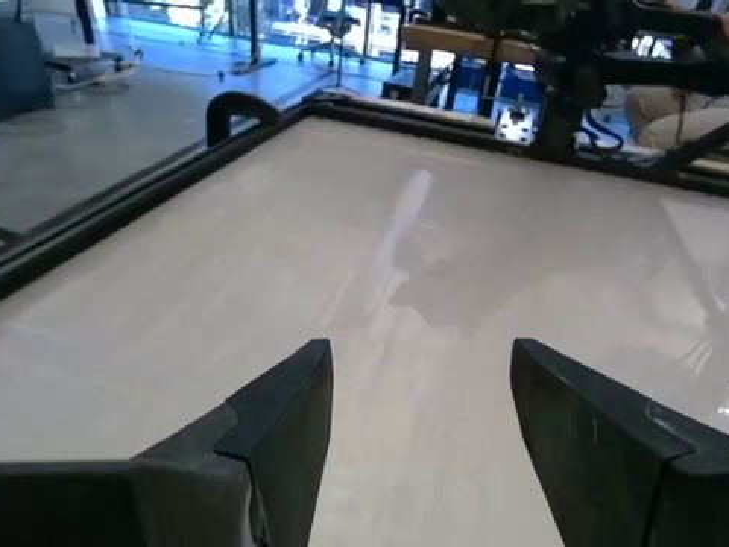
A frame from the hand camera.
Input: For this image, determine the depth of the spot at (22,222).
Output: around 1.97 m
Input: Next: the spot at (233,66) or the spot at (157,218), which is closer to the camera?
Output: the spot at (157,218)
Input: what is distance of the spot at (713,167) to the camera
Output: around 0.68 m
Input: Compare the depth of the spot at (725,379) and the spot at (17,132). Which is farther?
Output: the spot at (17,132)
